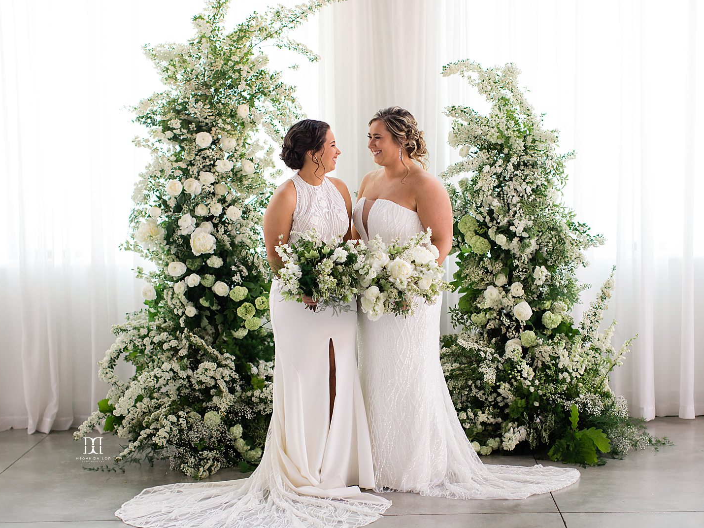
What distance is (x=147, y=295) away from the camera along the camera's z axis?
14.5ft

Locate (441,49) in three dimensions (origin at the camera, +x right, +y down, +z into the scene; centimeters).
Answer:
(55, -132, 511)

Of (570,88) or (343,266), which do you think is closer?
(343,266)

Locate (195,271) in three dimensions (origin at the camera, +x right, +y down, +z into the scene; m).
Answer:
(-0.81, 0.04, 4.38)

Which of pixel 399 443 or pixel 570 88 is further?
pixel 570 88

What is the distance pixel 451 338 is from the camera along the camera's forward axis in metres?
4.75

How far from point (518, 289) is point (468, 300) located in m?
0.33

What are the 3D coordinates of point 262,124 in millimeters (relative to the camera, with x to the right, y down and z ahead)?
(-466, -731, 4391)

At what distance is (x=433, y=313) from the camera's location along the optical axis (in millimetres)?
3950

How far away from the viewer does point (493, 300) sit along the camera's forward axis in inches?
175

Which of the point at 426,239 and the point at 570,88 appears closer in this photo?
the point at 426,239

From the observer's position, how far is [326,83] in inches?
202

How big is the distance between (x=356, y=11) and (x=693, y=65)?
2088 millimetres

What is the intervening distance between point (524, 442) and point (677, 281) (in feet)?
5.13

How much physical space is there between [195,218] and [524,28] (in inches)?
91.6

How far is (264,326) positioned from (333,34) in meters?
1.85

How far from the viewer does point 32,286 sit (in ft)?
17.2

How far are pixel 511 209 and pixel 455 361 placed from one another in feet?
3.02

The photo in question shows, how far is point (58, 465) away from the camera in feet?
14.8

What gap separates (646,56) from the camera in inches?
195

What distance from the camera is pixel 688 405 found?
5.06 m
